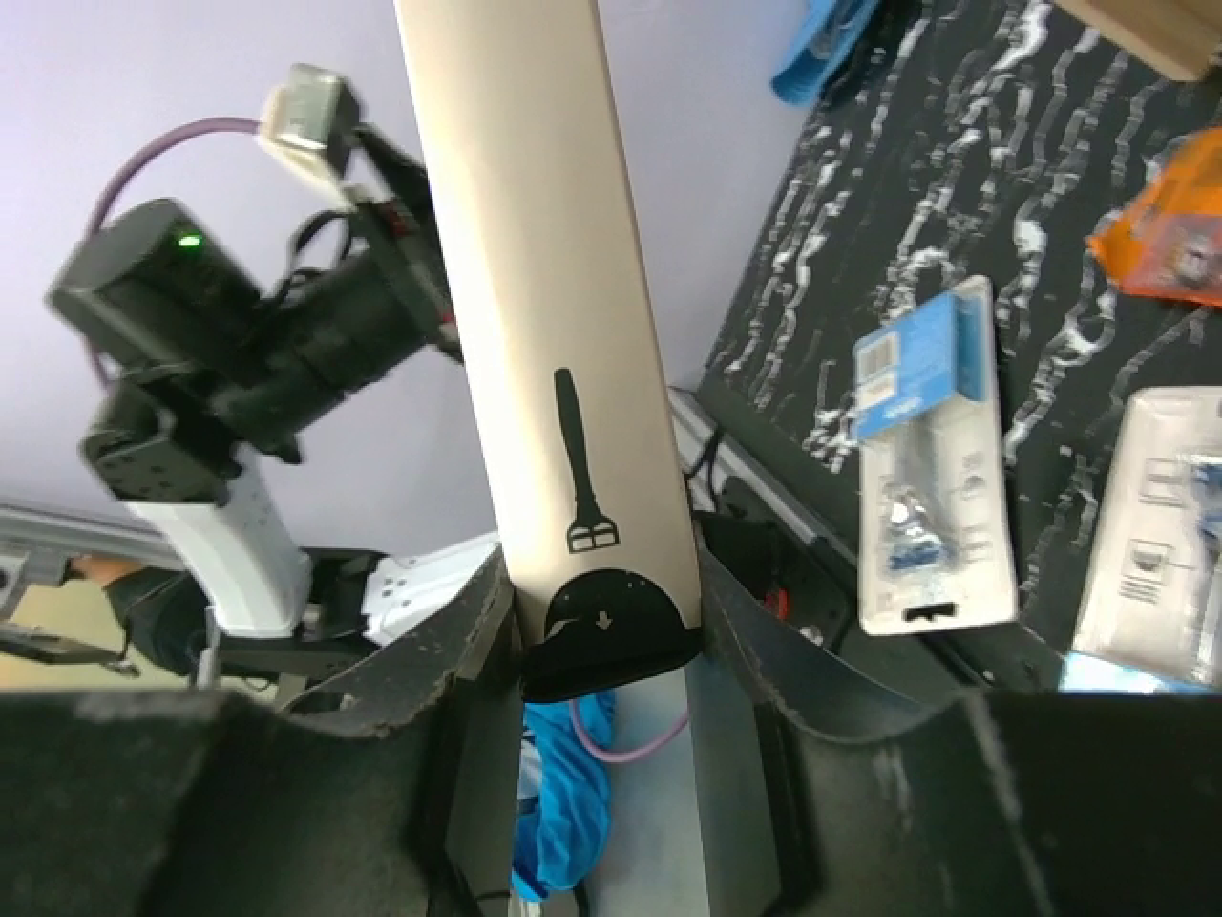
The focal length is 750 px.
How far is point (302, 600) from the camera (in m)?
0.55
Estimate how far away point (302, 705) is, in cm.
7.3
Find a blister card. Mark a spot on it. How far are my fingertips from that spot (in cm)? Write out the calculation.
Where the fingertips would meet: at (609, 564), depth ~ 14.9 cm
Blister card: at (936, 572), depth ~ 40.7 cm
Forward = object depth - fingertip depth = 40.7 - 14.9 = 25.8 cm
Right of the fingertips ~ 17.5 cm
Down from the fingertips ~ 3.8 cm
Straight-line distance = sqrt(forward**2 + right**2 + down**2) = sqrt(25.8**2 + 17.5**2 + 3.8**2) = 31.4 cm
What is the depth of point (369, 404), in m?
0.74
